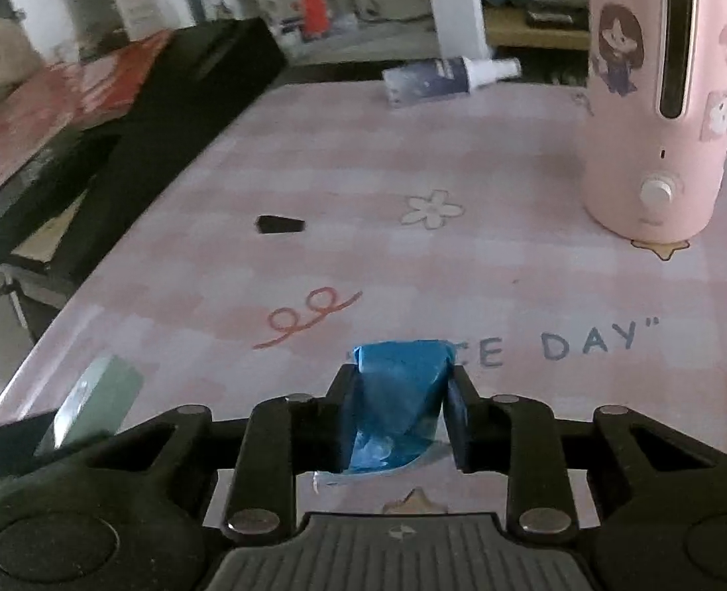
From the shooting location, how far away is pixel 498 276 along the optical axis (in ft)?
0.86

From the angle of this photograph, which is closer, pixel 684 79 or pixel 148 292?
pixel 684 79

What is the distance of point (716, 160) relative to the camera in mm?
203

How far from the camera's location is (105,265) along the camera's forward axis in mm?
357

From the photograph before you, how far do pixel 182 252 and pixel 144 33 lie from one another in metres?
0.51

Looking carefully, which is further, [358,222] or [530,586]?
[358,222]

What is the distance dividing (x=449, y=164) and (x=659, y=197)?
6.13 inches

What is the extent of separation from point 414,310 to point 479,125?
0.603 ft

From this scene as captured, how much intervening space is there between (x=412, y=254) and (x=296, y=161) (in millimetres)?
153

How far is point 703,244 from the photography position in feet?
0.78

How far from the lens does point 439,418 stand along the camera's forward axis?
0.14 meters

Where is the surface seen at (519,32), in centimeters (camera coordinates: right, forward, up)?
(13.8, 38.3, 23.4)

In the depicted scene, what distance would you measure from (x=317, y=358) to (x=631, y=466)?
19.9 cm

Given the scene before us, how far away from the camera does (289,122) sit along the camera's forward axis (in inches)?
17.14

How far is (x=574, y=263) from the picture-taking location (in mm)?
253

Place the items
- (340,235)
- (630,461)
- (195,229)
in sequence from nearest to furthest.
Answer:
(630,461) < (340,235) < (195,229)

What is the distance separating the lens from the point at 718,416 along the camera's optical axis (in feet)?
0.57

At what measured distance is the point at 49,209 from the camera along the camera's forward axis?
404 mm

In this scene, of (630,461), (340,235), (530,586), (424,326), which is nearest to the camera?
(530,586)

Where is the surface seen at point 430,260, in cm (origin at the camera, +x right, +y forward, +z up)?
(3.8, 28.0, 2.0)

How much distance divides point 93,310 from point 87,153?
0.602ft

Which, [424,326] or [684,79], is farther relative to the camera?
[424,326]

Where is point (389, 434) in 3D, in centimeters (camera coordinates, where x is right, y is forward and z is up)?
(0.7, 13.1, -3.8)
